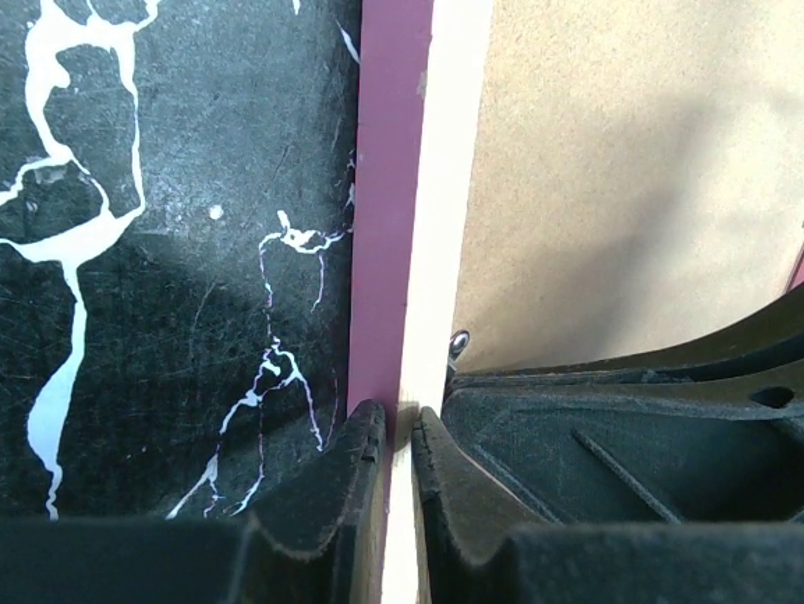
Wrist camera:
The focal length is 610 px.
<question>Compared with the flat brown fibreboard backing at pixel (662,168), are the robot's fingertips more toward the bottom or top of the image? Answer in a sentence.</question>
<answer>The robot's fingertips are nearer the bottom of the image than the flat brown fibreboard backing at pixel (662,168).</answer>
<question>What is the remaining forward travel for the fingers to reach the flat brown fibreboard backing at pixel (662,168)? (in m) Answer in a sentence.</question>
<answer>For the fingertips to be even with the flat brown fibreboard backing at pixel (662,168), the arm must advance 0.097 m.</answer>
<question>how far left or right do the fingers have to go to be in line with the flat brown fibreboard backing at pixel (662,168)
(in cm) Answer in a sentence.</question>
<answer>The left/right displacement of the flat brown fibreboard backing at pixel (662,168) relative to the tool tip is 9.1 cm to the right.</answer>
